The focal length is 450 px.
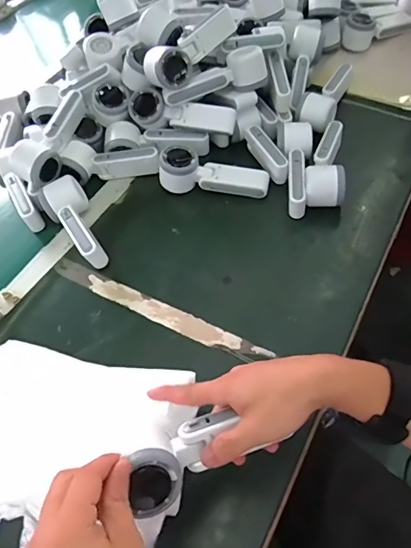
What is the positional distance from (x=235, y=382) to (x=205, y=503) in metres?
0.231

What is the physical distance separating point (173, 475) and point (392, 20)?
974 millimetres

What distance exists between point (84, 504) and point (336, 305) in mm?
362

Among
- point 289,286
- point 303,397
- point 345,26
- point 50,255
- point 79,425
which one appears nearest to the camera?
point 303,397

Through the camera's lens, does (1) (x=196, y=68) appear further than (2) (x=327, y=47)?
No

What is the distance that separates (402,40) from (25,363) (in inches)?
35.10

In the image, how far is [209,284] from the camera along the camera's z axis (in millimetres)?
604

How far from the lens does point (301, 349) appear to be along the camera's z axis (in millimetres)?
538

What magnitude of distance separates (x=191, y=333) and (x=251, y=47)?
44.6 centimetres

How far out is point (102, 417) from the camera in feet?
1.575

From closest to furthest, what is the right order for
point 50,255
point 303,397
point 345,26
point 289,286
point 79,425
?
1. point 303,397
2. point 79,425
3. point 289,286
4. point 50,255
5. point 345,26

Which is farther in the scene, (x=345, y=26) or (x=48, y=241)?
(x=345, y=26)

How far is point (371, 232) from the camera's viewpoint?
24.15 inches

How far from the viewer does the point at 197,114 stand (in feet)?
2.295

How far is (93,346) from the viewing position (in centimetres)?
57.0

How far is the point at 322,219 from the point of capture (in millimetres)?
654

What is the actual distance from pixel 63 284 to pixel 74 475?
1.110 ft

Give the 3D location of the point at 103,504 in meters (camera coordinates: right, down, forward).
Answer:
(-0.071, 0.162, 0.331)

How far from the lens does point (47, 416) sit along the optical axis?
0.480 m

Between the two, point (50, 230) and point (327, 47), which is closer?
point (50, 230)

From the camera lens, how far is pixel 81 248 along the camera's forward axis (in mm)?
608

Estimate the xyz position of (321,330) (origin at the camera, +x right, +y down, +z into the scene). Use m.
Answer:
(0.144, 0.068, 0.543)

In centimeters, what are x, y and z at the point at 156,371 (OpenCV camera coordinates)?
(-5.3, 10.7, 50.7)
